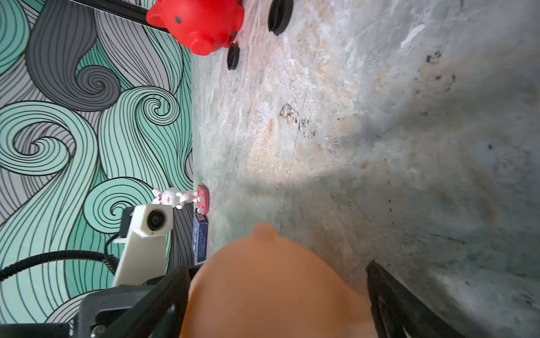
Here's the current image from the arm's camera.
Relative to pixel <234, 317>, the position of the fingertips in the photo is higher.
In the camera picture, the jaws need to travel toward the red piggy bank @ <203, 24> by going up.
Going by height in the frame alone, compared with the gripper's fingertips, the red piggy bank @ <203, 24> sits higher.
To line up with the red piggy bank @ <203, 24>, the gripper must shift left.
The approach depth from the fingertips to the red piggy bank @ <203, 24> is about 22.5 cm.
